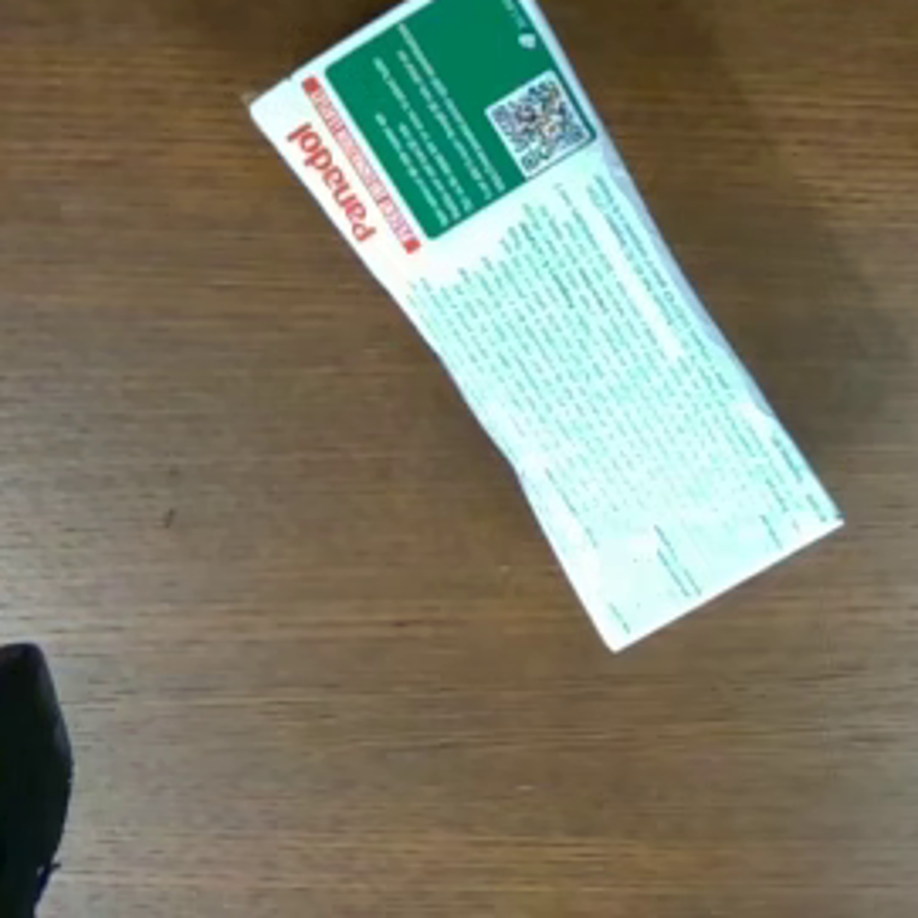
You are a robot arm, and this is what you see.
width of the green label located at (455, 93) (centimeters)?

3 cm

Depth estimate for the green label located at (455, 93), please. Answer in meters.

0.18 m

